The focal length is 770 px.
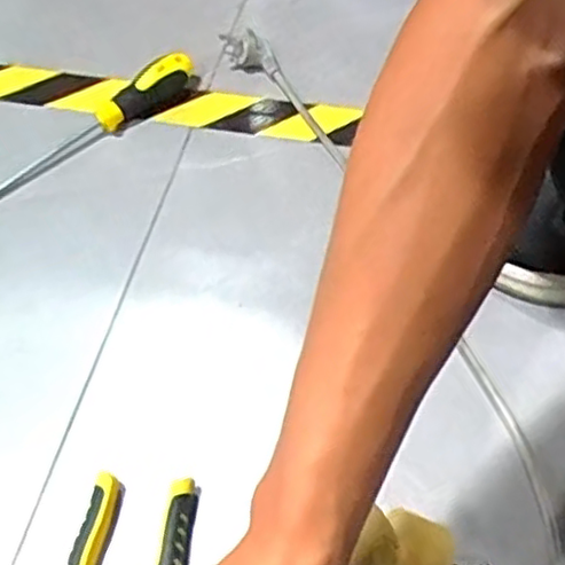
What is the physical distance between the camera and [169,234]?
62.2 centimetres

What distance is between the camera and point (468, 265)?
27.5 cm

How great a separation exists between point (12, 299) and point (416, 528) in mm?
347

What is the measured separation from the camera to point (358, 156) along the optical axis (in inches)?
10.92

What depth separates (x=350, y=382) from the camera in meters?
0.278

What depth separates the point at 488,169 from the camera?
26.4cm

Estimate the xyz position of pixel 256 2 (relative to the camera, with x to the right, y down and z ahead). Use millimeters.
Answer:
(-27, -288, 785)

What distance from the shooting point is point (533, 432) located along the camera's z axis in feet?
1.675

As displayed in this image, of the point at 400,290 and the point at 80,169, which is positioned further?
the point at 80,169

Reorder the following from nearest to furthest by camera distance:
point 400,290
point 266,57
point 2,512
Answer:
point 400,290
point 2,512
point 266,57

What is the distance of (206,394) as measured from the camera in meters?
0.555

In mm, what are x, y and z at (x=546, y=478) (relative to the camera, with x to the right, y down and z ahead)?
(171, 127, 495)

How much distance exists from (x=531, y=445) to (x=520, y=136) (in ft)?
0.979

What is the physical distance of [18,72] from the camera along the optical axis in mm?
729

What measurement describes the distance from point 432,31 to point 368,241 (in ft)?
0.246

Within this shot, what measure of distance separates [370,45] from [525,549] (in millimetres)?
496

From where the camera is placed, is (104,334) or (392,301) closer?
(392,301)

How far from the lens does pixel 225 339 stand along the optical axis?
569mm

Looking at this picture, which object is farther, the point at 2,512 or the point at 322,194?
the point at 322,194

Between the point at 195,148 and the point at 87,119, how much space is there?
10.2 cm

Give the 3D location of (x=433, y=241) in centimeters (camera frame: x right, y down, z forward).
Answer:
(5.3, -1.5, 26.8)

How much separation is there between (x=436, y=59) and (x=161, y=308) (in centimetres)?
36.8

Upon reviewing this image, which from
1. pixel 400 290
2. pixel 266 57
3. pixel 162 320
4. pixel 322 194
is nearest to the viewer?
pixel 400 290
